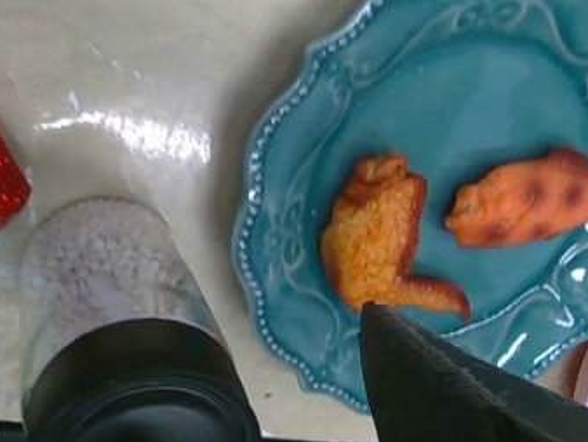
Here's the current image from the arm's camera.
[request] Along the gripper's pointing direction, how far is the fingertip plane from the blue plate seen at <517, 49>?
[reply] 0.142m
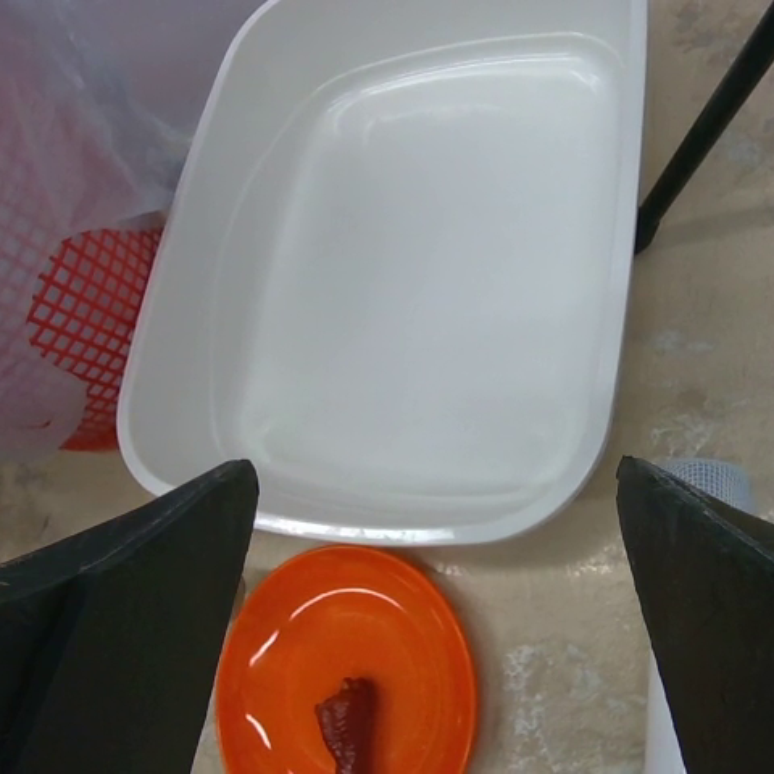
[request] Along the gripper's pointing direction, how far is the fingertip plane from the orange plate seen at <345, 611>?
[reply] 0.049m
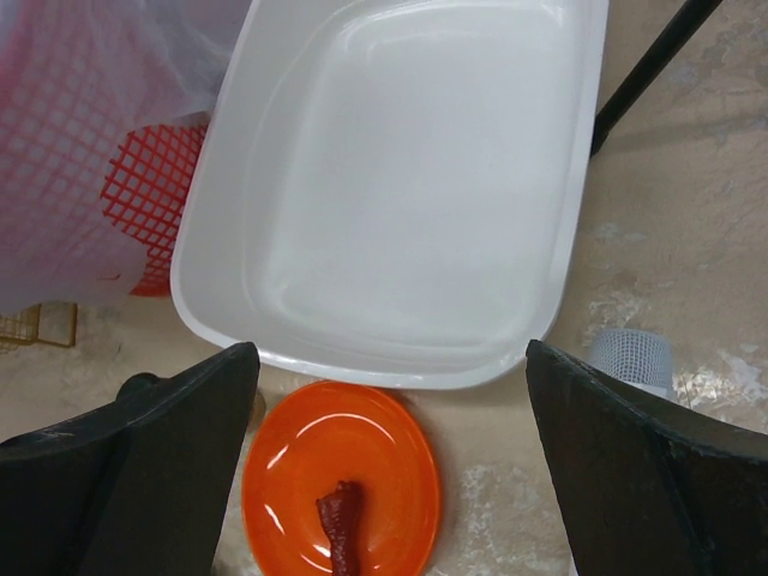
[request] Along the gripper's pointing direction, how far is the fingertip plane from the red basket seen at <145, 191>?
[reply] 0.182m
